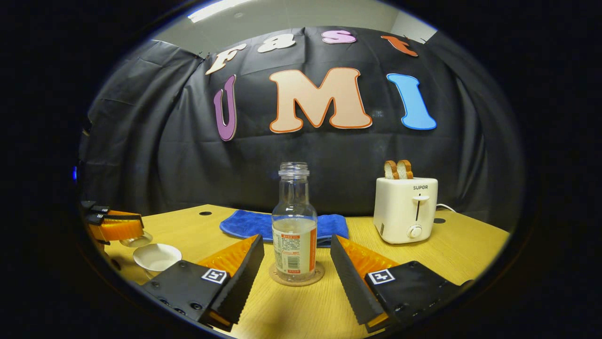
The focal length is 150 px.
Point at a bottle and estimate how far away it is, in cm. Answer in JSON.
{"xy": [293, 213], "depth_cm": 17.5}
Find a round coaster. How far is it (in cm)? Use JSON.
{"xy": [318, 274], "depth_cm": 19.8}
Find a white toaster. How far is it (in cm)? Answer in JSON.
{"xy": [406, 196], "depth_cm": 24.4}
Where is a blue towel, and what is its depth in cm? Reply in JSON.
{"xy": [247, 224], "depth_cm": 38.0}
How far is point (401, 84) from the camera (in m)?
0.405
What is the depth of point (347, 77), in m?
0.454
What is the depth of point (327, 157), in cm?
50.1
